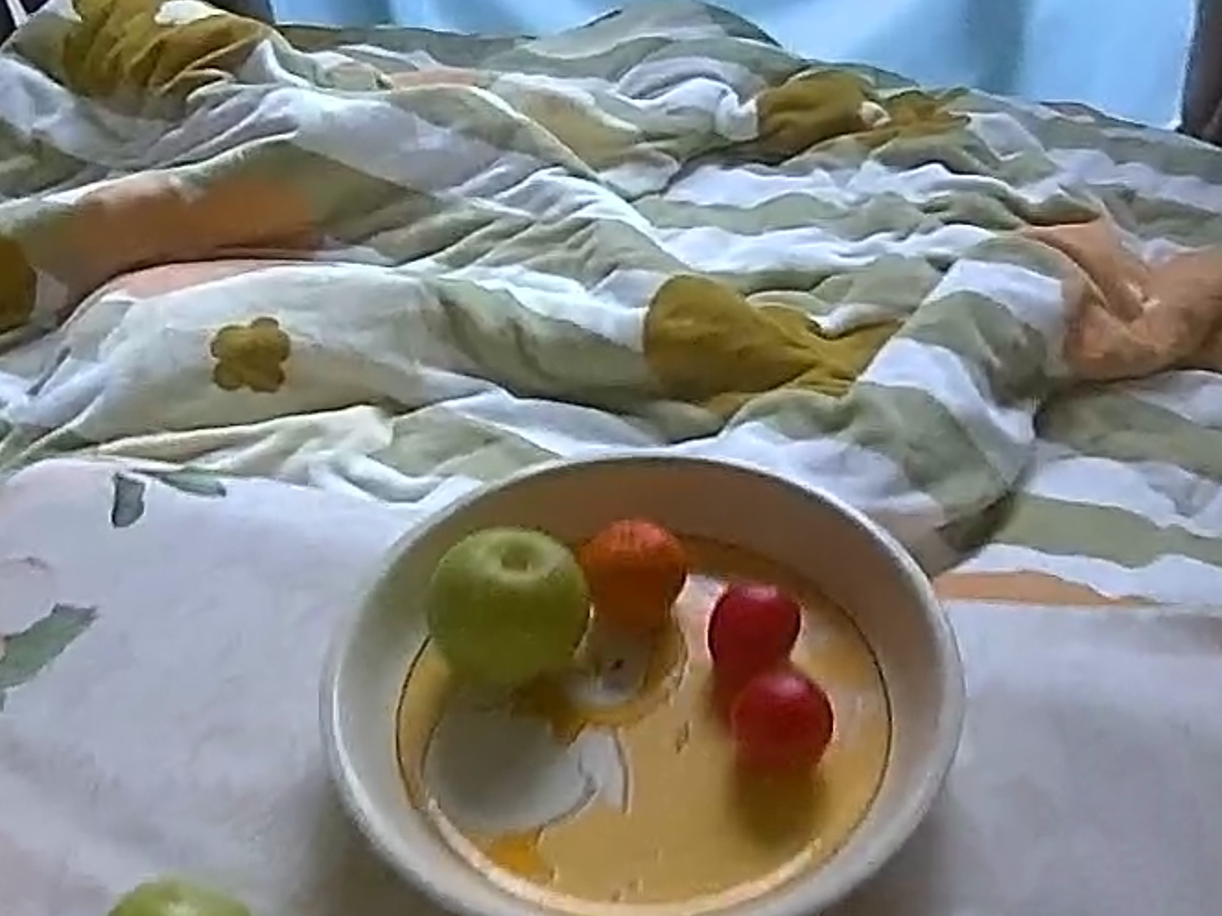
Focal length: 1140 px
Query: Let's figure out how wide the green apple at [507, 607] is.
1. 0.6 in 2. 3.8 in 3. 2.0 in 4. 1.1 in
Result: 3
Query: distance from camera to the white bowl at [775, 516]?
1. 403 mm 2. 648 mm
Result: 1
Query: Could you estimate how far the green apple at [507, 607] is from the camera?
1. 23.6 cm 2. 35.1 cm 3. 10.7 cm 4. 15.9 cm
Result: 2
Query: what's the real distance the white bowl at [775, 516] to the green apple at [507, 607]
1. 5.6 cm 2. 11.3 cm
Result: 2
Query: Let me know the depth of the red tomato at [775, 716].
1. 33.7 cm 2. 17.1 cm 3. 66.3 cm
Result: 1
